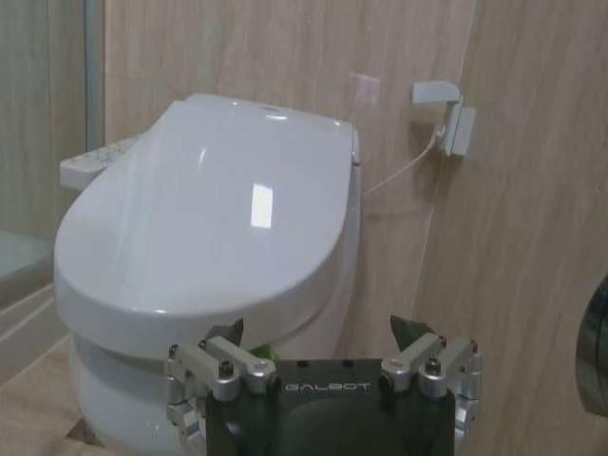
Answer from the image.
Query: Could you work out the distance between the spot at pixel 40,174 and the spot at pixel 385,220, in inches? Digits only.
Result: 40.2
Query: Checking: how far is the spot at pixel 39,404 from my camera right now, in inches? Digits only.
Result: 27.5
Query: Depth to the spot at pixel 385,220, please. [inches] Digits only.
Result: 38.4
Query: Depth of the spot at pixel 40,174 from the viewer, in inches? Digits only.
Result: 34.5
